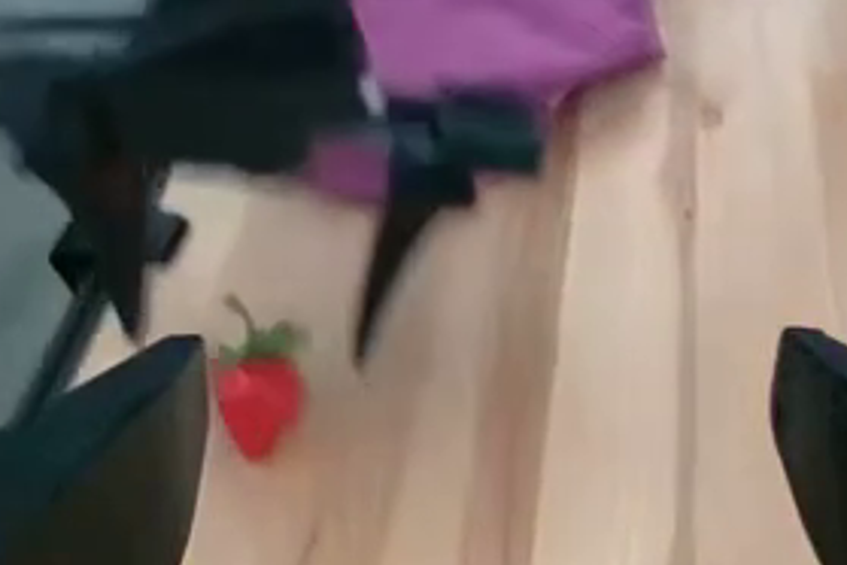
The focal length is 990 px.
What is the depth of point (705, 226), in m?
0.373
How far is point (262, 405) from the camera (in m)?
0.332
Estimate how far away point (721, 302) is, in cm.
34.9
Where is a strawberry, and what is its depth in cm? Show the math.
Pixel: (256, 378)
Opposite edges: (258, 326), (258, 460)
Size in pixels = 460 - 326 = 134 px
Physical size: about 4.6 cm
Depth = focal length * physical size / size in pixels = 990 * 4.6 / 134 = 34.0 cm
